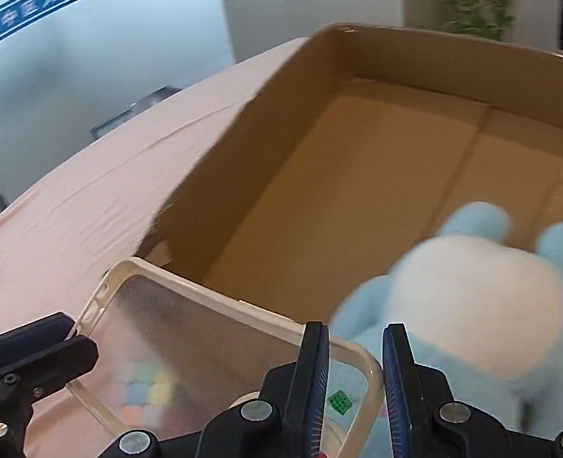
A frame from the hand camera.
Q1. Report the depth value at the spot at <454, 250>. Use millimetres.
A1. ~197 mm

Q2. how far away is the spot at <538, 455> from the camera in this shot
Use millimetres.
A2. ~55 mm

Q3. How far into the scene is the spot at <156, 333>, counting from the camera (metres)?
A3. ~0.163 m

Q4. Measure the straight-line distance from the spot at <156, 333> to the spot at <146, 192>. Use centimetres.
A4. ~41.9 cm

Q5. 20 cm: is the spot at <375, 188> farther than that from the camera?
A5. yes

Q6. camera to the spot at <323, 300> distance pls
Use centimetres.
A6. ~29.7 cm

